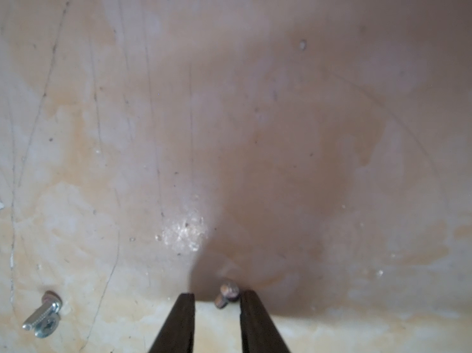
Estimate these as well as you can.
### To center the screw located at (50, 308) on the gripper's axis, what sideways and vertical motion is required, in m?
0.092 m to the left and 0.022 m down

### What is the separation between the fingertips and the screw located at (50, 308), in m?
0.096 m

